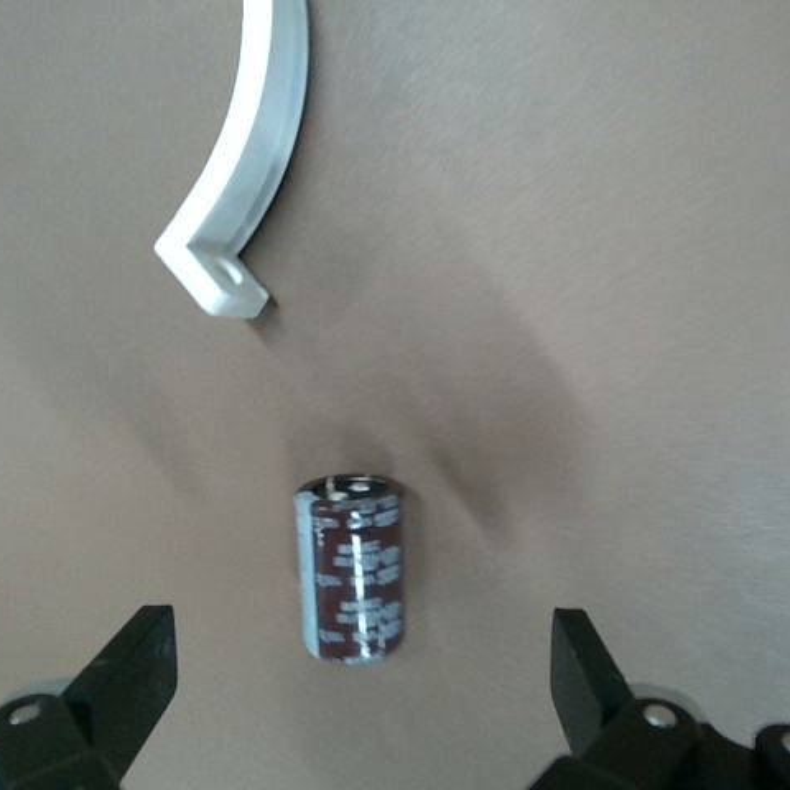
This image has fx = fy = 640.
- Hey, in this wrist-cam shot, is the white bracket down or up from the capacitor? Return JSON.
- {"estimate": "up"}
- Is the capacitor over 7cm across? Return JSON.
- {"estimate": false}
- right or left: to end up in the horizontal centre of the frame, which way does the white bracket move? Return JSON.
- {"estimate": "right"}
